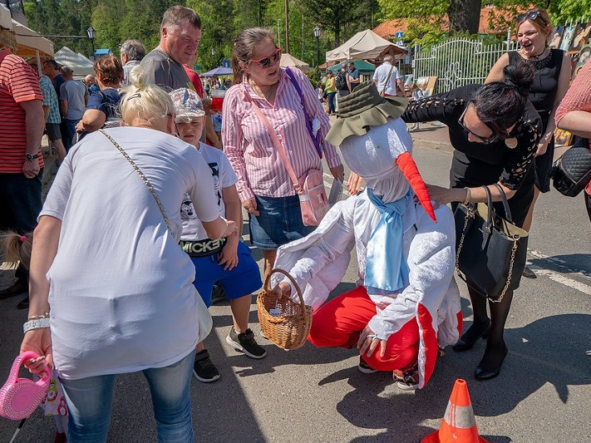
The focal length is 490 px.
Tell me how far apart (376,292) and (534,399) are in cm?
102

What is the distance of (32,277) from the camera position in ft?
5.57

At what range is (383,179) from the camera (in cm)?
251

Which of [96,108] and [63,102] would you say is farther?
[63,102]

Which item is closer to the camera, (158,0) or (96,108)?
(96,108)

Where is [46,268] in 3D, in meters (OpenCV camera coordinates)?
(-0.86, 0.16, 1.70)

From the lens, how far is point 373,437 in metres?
2.44

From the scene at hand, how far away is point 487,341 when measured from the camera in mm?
2959

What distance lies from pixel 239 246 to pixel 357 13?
47.9 m

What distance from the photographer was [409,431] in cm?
247

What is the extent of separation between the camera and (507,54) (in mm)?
3823

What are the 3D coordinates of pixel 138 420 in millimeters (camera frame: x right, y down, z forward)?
(-829, 1053, 2608)

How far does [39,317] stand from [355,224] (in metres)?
1.65

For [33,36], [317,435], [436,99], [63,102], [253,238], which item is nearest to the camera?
[317,435]

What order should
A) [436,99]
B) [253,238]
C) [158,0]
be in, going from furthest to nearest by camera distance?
[158,0] > [253,238] > [436,99]

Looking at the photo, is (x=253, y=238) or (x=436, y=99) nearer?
(x=436, y=99)

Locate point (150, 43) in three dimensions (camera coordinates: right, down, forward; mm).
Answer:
(-21201, -26075, 72212)

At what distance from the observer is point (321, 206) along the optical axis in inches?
131

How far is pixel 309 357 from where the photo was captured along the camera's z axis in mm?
3158

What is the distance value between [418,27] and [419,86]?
8646mm

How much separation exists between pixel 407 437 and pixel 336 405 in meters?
0.43

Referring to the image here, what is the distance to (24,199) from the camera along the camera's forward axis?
12.8ft

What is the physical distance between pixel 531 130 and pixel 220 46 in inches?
2603
